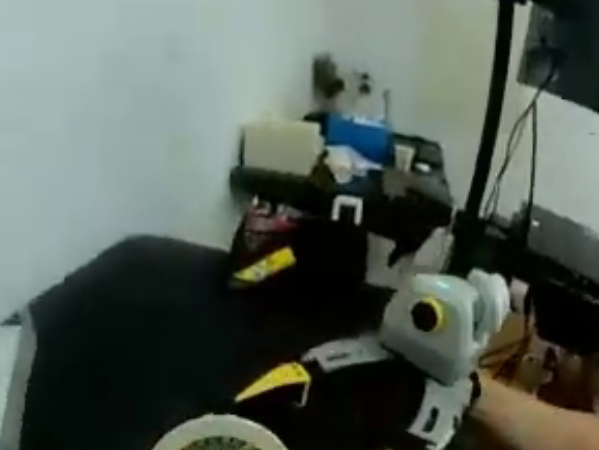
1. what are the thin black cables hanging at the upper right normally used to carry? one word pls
Electricity
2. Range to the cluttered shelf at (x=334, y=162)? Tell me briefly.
Approximately 142.3 cm.
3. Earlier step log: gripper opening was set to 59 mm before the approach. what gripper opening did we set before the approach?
The gripper opening was set to 59 mm.
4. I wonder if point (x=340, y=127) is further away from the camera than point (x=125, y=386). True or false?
true
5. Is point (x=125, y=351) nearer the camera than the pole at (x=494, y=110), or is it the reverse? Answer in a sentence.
Point (x=125, y=351) is closest.
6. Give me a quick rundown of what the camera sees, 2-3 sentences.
A dark surface fills the lower left, with pale walls behind it and a cluttered dark stand in the corner holding a cream box-like item and something blue. On the right there's a grey and white device with a round yellow-ringed part, next to a bare arm. A black pole and some hanging cables are at the upper right.
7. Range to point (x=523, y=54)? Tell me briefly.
Depth: 91.5 cm.
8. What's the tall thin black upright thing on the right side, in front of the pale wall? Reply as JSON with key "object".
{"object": "pole"}
